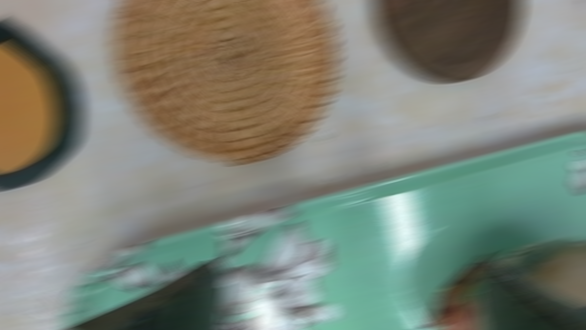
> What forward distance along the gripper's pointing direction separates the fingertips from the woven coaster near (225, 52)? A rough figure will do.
0.12m
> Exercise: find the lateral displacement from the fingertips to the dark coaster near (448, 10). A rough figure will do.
right by 0.05m
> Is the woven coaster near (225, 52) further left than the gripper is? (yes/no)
yes
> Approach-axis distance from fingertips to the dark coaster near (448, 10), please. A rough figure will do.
0.17m
